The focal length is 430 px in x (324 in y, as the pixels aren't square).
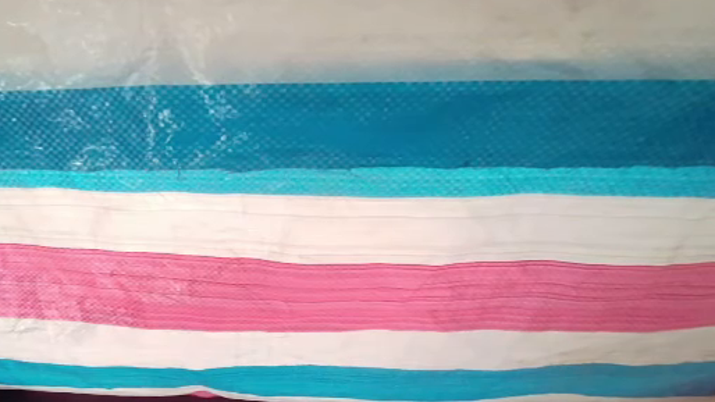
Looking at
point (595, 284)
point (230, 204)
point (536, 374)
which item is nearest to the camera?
point (230, 204)

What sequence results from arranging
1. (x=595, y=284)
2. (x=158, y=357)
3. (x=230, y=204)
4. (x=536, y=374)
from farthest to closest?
(x=536, y=374)
(x=595, y=284)
(x=158, y=357)
(x=230, y=204)

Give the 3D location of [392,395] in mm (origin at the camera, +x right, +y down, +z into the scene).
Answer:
(38, 221, 365)

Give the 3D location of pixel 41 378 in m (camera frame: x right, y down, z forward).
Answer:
(-0.262, 0.189, 0.284)

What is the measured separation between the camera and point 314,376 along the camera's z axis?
0.332 metres

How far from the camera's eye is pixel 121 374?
294mm

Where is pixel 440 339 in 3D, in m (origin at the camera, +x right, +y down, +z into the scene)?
(0.063, 0.131, 0.322)

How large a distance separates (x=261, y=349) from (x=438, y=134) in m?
0.209

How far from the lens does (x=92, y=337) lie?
0.263 m

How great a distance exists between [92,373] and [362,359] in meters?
0.224

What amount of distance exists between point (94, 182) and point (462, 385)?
35.7 centimetres

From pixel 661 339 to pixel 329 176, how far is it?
0.311 meters

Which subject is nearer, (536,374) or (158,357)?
(158,357)

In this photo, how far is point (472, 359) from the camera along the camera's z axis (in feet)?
1.124

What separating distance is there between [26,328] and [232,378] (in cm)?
17.1

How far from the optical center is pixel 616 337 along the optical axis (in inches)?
14.12

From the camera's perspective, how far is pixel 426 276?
0.291 meters

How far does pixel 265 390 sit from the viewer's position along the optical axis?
1.089 feet

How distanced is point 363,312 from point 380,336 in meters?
0.037

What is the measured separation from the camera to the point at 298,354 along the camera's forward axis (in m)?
0.309

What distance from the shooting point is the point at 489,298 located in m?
0.315

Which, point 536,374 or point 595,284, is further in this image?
point 536,374
